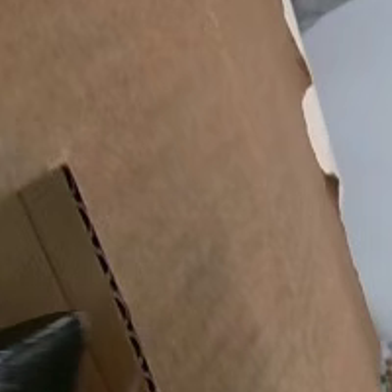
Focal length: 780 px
**Question:** how far behind the spot at pixel (0, 67), depth-wise, is the spot at pixel (181, 49)?
**Answer:** 3.2 cm

**Question:** Is it more than 5 cm from the camera to the cardboard panel at (34, 22)? True or false?
**Answer:** true

**Question:** The spot at pixel (55, 98) and the spot at pixel (171, 14): which of them is farther from the lens?
**Answer:** the spot at pixel (171, 14)

**Question:** Say the depth of the spot at pixel (163, 348).
**Answer:** 8.5 cm

**Question:** Is it the spot at pixel (55, 342) or the spot at pixel (275, 249) that's closer to the camera?
**Answer:** the spot at pixel (55, 342)

